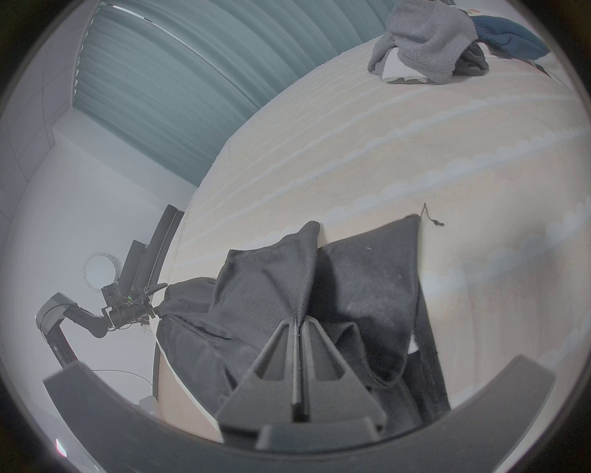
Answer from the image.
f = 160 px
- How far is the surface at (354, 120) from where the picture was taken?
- 19.7 cm.
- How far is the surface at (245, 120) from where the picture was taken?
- 128.8 cm.
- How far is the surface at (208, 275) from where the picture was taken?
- 27.6 cm.
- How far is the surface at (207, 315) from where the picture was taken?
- 20.0 cm.
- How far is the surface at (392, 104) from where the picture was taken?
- 16.1 cm.
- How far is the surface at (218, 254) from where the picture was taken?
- 28.3 cm.
